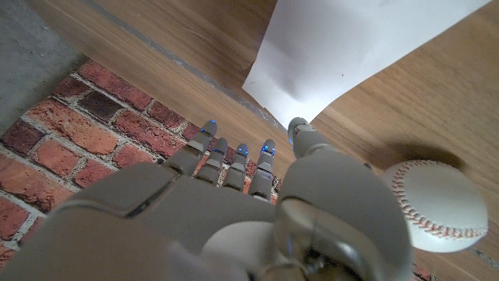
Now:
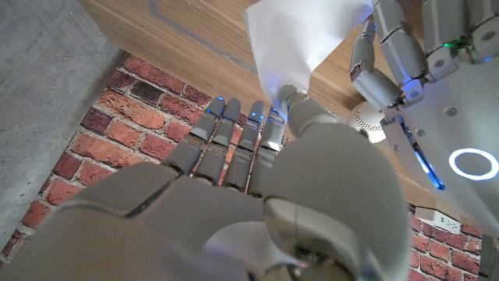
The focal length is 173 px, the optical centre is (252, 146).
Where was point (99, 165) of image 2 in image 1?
[9, 198]
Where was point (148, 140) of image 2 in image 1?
[88, 168]
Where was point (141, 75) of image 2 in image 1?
[98, 84]
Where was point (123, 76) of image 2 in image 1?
[74, 83]
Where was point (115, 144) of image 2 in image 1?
[40, 170]
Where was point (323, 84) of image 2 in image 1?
[331, 121]
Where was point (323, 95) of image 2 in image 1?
[330, 138]
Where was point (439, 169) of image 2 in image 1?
out of view
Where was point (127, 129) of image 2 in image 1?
[62, 151]
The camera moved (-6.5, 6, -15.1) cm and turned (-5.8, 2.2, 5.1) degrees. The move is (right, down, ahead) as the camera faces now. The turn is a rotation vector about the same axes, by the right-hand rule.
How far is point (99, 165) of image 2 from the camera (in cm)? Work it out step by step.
Same point in image 1: (9, 198)
Lens distortion: small
Corrected for the turn = (9, 198) rotated by (5.8, -2.2, -5.1) degrees = (2, 204)
Parallax in x = 2 − 99 = -97 px
Pixels from centre = 2 − 252 = -250 px
Depth = (focal length × move right − pixels from centre × move ahead) / parallax = (173 × (-6.5) − (-250) × (-15.1)) / (-97) = (-1124.5 − 3775) / (-97) = -4899.5 / (-97) = 50.5 cm
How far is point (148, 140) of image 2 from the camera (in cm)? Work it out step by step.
Same point in image 1: (88, 168)
Lens distortion: small
Corrected for the turn = (88, 168) rotated by (5.8, -2.2, -5.1) degrees = (79, 166)
Parallax in x = 79 − 148 = -69 px
Pixels from centre = 79 − 252 = -173 px
Depth = (focal length × move right − pixels from centre × move ahead) / parallax = (173 × (-6.5) − (-173) × (-15.1)) / (-69) = (-1124.5 − 2612.3) / (-69) = -3736.8 / (-69) = 54.2 cm
